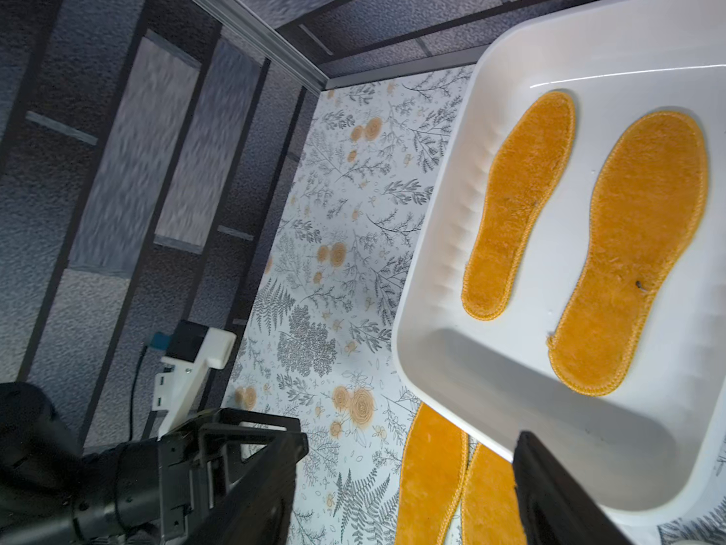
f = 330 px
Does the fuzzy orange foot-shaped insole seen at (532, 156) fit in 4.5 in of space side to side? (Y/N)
Y
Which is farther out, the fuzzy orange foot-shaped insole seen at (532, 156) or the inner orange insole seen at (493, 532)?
the fuzzy orange foot-shaped insole
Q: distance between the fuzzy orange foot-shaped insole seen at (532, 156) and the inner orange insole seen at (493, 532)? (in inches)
approx. 13.5 in
